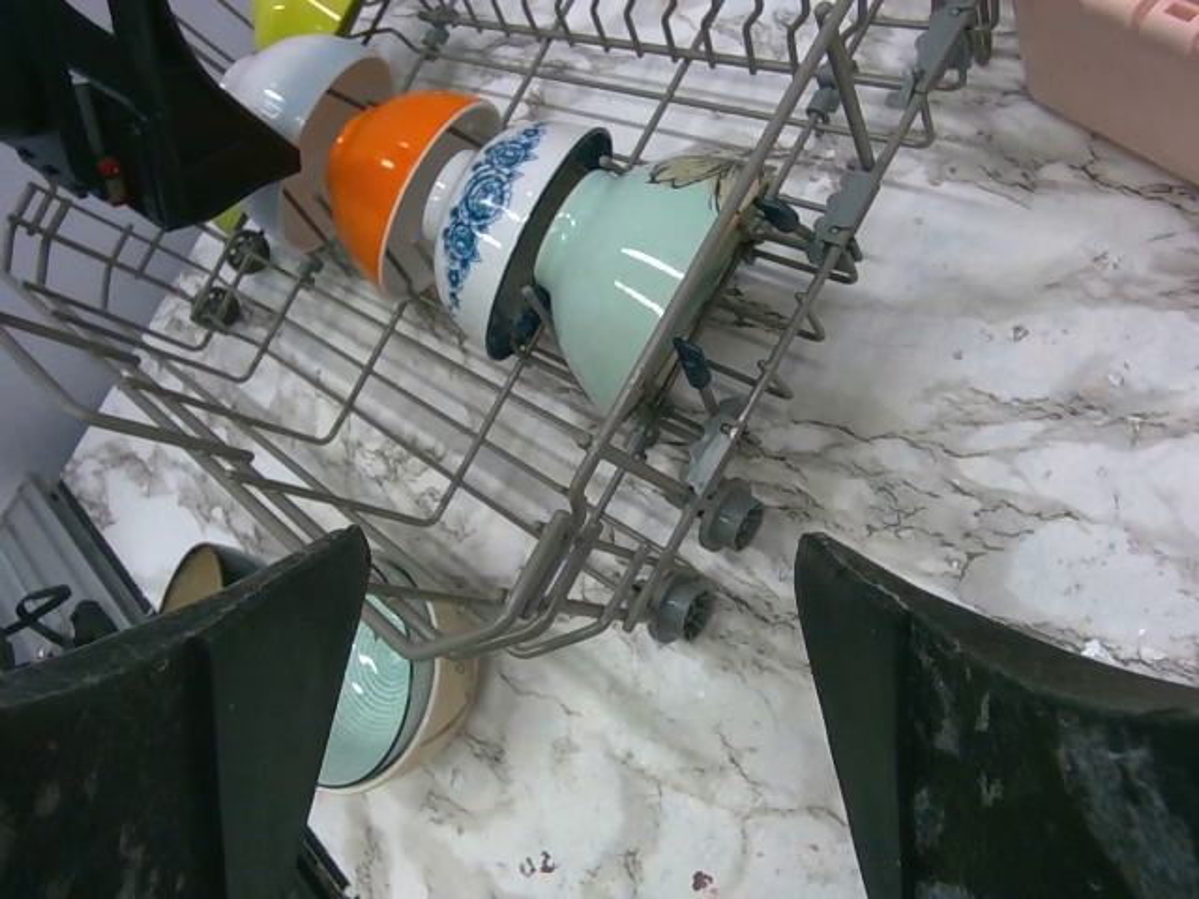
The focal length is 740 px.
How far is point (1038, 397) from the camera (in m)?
0.307
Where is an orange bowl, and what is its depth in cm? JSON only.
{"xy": [388, 158], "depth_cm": 34.9}
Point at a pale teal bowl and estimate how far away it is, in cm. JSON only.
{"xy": [626, 235], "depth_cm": 26.1}
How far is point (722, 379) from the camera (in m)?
0.377
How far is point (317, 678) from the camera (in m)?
0.124
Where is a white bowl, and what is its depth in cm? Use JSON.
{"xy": [493, 205], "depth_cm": 29.9}
